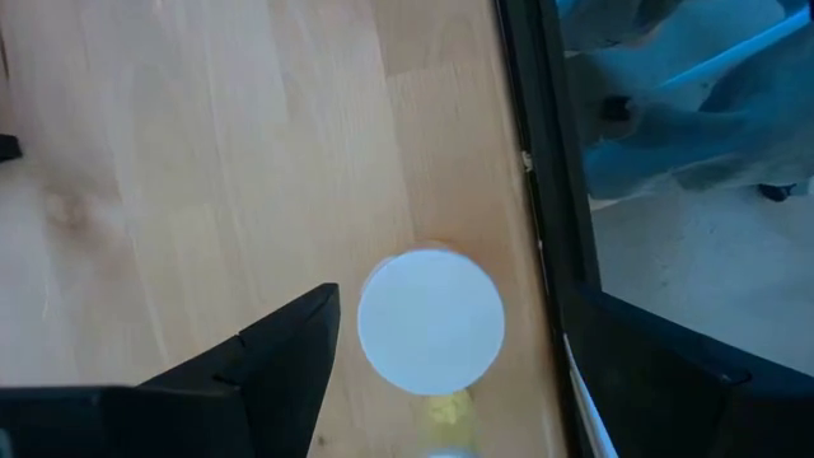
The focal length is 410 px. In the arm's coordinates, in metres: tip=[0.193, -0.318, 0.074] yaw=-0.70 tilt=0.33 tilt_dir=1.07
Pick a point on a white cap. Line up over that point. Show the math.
White cap: pixel (430, 307)
Where the gripper would land: (447, 293)
Error right in the picture ≈ -0.005 m
Error up in the picture ≈ -0.005 m
Picture right, in the arm's axes = (cos(yaw), sin(yaw)) = (cos(-0.70), sin(-0.70)) = (0.765, -0.644)
Picture up, in the arm's axes = (-sin(yaw), cos(yaw)) = (0.644, 0.765)
Move = error right × picture right + error up × picture up = -0.005 × (0.765, -0.644) + (-0.005) × (0.644, 0.765) = (-0.007, -0.001) m
Target = tip + move = (0.193, -0.318) + (-0.007, -0.001) = (0.186, -0.319) m
Distance to move = √((-0.007)² + (-0.001)²) = 0.007 m
Already lined up (within 0.02 m)? 0.007 < 0.02, so yes
